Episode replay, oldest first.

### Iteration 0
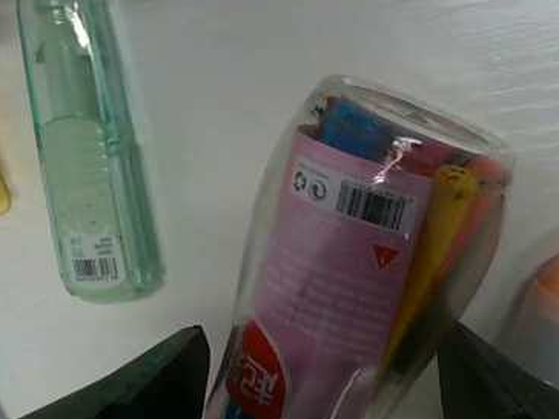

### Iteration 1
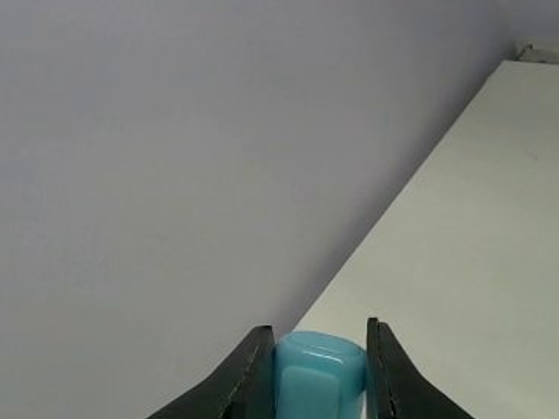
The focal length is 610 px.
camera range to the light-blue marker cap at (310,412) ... 134 mm.
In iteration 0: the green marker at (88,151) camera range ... 167 mm.
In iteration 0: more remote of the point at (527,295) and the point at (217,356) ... The point at (217,356).
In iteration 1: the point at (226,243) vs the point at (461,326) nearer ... The point at (461,326).
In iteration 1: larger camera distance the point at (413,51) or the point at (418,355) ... The point at (413,51).
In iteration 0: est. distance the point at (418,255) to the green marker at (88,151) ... 97 mm.
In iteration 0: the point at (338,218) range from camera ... 109 mm.
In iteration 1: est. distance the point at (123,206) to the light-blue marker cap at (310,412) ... 437 mm.
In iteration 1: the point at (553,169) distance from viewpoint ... 583 mm.
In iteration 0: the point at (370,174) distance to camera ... 107 mm.
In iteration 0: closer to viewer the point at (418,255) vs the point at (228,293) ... The point at (418,255).
